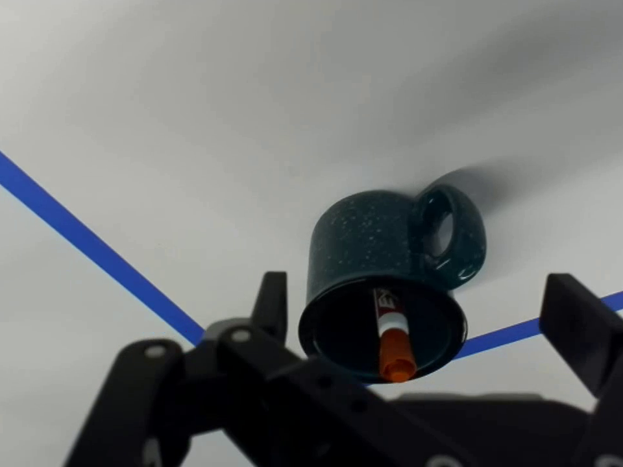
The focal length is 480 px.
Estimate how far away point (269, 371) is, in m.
0.098
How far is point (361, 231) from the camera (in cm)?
30.0
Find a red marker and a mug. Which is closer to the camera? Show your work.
Red marker: pixel (394, 340), depth ≈ 26.1 cm
Mug: pixel (359, 240), depth ≈ 29.4 cm
Compare the depths: 26.1 < 29.4
Closer: red marker
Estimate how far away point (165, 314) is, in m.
0.423
